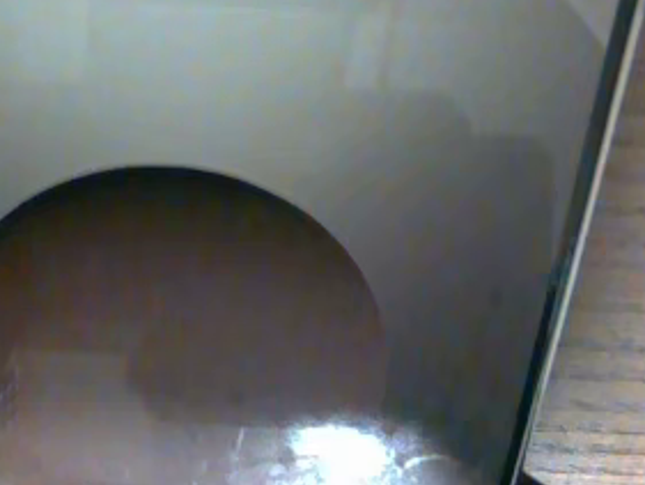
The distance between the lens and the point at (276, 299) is 7.4 cm.
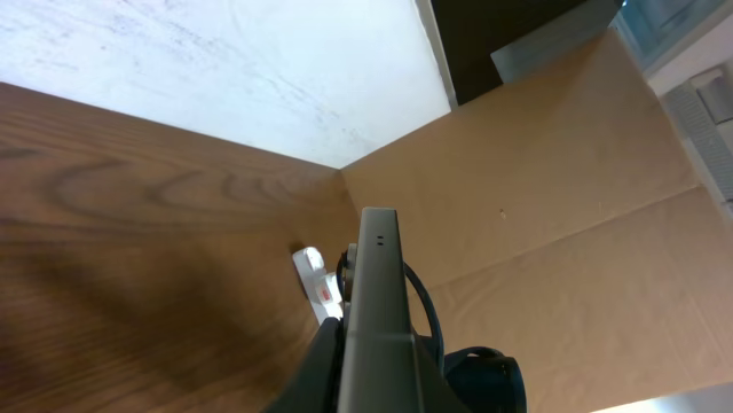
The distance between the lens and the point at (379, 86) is 66.2 cm.
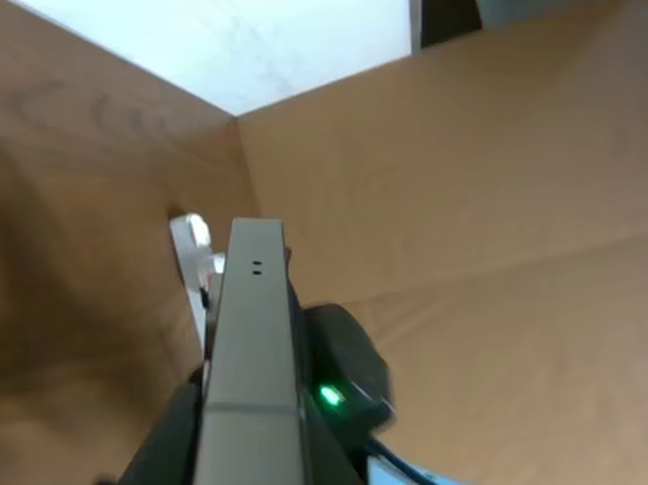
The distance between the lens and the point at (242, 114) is 110.8 cm.
